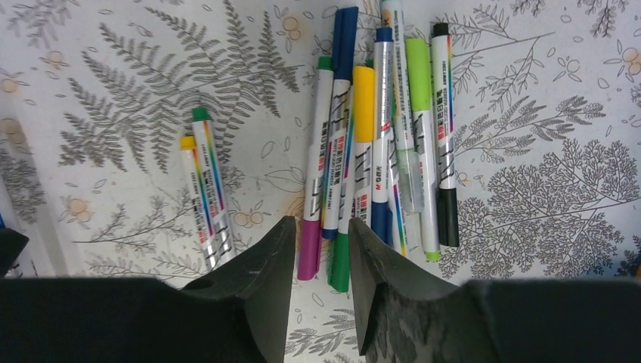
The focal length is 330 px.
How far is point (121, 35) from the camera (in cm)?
19.0
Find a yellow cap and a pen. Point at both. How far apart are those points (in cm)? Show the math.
Yellow cap: at (363, 72), depth ≈ 17.9 cm
Pen: at (441, 44), depth ≈ 19.0 cm
Offset across the image ≈ 5.1 cm
Depth offset = 19.0 − 17.9 = 1.1 cm
Distance = √(offset across the image² + depth offset²) = √(5.1² + 1.1²) = 5.2 cm
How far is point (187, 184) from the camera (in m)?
0.210
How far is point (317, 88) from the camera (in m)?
0.194
